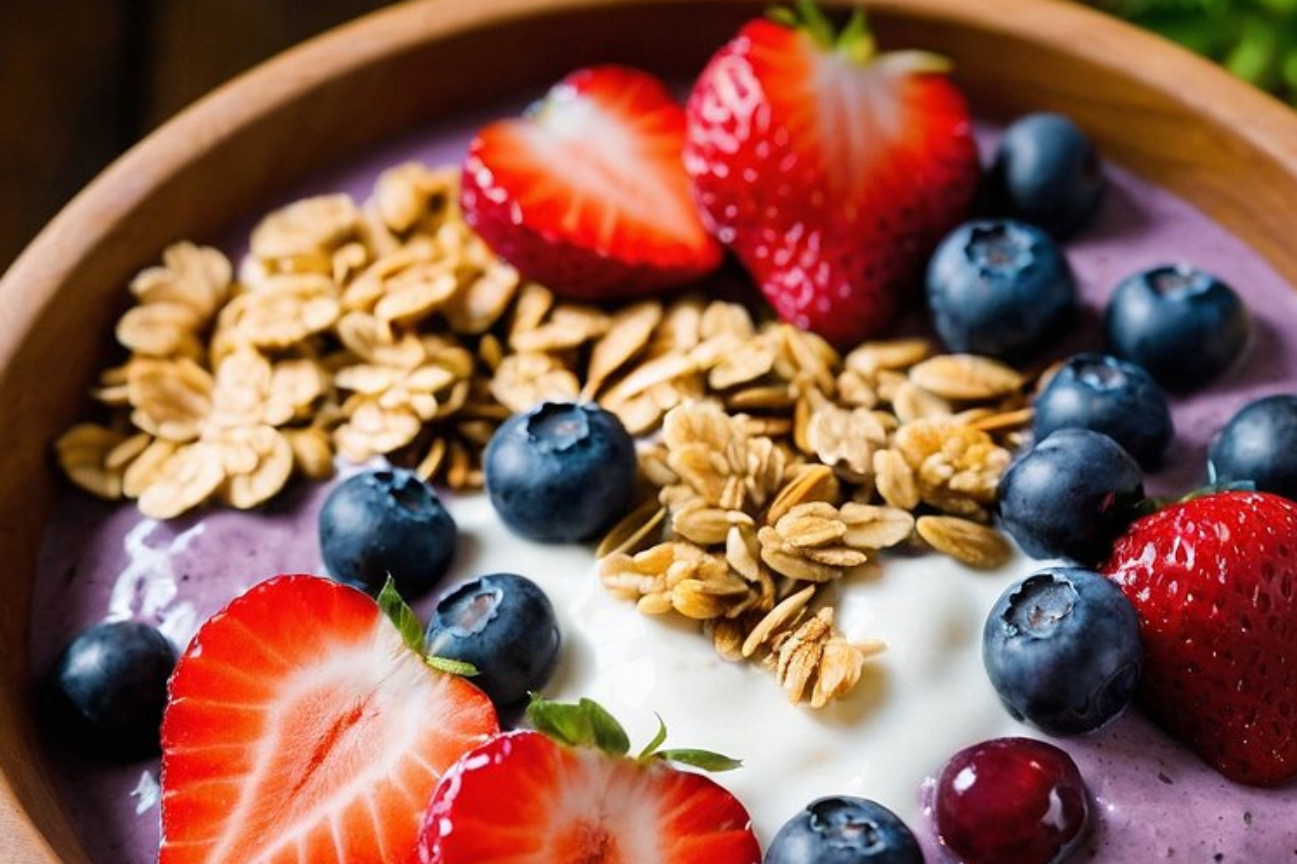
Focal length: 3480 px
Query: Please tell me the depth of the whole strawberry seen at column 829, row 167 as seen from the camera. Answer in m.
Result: 0.369 m
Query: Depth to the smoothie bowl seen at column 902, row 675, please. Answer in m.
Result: 0.337 m
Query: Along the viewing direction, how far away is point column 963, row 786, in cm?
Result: 32.4 cm
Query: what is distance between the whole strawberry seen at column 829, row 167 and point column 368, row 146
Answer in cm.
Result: 5.9 cm
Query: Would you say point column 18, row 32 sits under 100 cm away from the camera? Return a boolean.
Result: True
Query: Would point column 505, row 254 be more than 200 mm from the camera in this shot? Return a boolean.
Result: True
